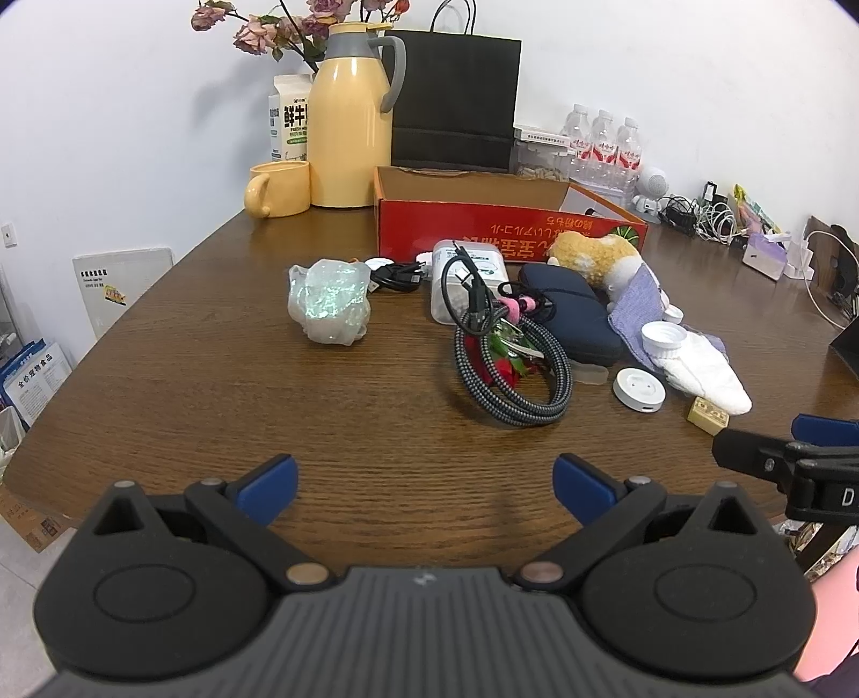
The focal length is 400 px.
**If a gripper is opened to exactly fit the glittery plastic bag seen at (329, 304) and then used on the yellow jug seen at (350, 100), would the opening be too wide or too narrow?**
Too narrow

**Would making a life-size cutout of the glittery plastic bag seen at (329, 304) as large as the yellow jug seen at (350, 100) really is require scaling it down?**
No

